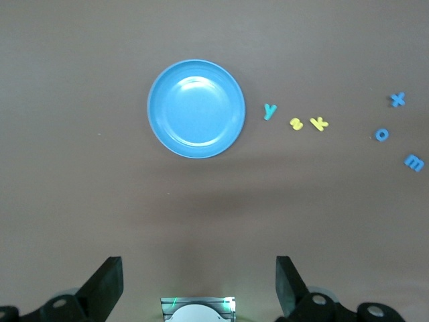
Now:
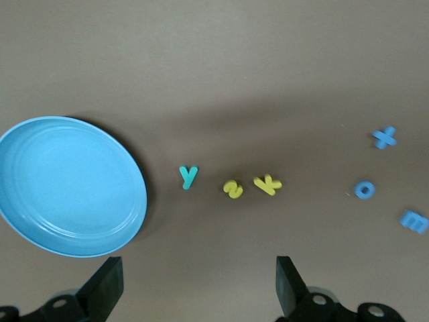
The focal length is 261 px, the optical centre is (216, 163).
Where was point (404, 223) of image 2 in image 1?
[407, 163]
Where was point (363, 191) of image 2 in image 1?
[381, 135]
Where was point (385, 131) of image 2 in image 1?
[398, 95]
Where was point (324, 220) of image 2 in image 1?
[353, 153]
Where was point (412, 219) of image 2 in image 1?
[413, 160]
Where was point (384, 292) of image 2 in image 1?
[389, 216]
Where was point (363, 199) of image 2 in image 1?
[380, 141]
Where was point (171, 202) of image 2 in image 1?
[255, 129]
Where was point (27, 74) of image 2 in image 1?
[185, 35]
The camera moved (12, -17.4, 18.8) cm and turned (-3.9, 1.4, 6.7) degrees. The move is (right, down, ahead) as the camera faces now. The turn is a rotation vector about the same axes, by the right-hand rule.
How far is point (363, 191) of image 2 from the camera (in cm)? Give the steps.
Match in image 1: (381, 135)
Lens distortion: small
Without the rotation = (381, 135) rotated by (3.9, -1.4, -6.7) degrees = (369, 99)
Shift in y = 99 - 191 = -92 px
Pixels from centre = 99 - 163 = -64 px
Depth = (focal length * move down - pixels from centre * move ahead) / shift = (261 * (-17.4) - (-64) * 18.8) / (-92) = (-4541.4 - (-1203.2)) / (-92) = -3338.2 / (-92) = 36.3 cm
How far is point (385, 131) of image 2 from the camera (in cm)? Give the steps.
Match in image 1: (398, 95)
Lens distortion: small
Without the rotation = (398, 95) rotated by (3.9, -1.4, -6.7) degrees = (383, 56)
Shift in y = 56 - 131 = -75 px
Pixels from centre = 56 - 163 = -107 px
Depth = (focal length * move down - pixels from centre * move ahead) / shift = (261 * (-17.4) - (-107) * 18.8) / (-75) = (-4541.4 - (-2011.6)) / (-75) = -2529.8 / (-75) = 33.7 cm
